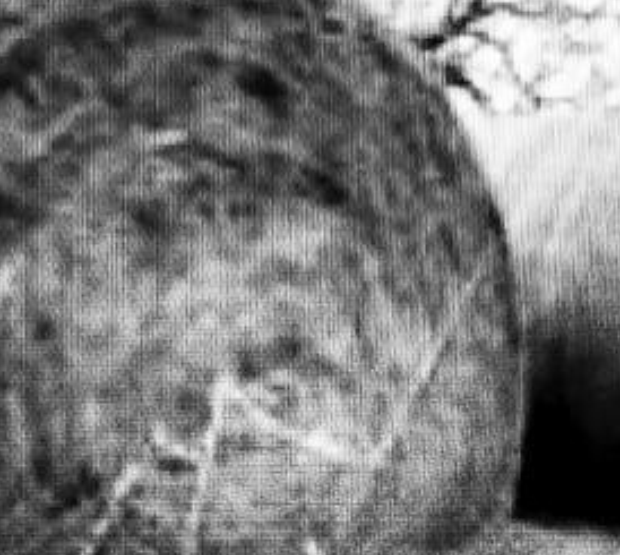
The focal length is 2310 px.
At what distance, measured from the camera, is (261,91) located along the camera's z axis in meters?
2.92

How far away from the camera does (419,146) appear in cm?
303

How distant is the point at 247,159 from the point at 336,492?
445 millimetres

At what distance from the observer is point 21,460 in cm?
273

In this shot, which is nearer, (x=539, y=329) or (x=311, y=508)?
(x=311, y=508)

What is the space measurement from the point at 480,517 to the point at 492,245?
0.38 m

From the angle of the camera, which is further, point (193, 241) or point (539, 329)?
point (539, 329)

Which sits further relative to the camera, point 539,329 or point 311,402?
point 539,329

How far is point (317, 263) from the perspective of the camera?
2963 mm

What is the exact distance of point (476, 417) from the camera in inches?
124

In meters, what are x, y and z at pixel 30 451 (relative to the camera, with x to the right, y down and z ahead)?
(-0.33, 0.21, 2.73)

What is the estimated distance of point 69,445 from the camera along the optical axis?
9.06 feet

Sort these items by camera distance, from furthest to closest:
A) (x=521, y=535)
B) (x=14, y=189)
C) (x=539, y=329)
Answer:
(x=539, y=329) > (x=521, y=535) > (x=14, y=189)

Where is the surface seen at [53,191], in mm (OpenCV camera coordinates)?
(-307, -103, 2759)

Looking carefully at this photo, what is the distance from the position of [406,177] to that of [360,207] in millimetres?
74

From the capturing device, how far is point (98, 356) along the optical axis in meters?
2.80

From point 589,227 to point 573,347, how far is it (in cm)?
21

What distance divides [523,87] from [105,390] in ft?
22.3

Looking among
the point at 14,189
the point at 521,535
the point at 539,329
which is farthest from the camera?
the point at 539,329

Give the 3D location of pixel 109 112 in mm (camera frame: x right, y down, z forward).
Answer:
(-243, -200, 2796)

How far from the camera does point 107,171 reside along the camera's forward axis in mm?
2802

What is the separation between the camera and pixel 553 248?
157 inches

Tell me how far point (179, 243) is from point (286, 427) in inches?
10.8
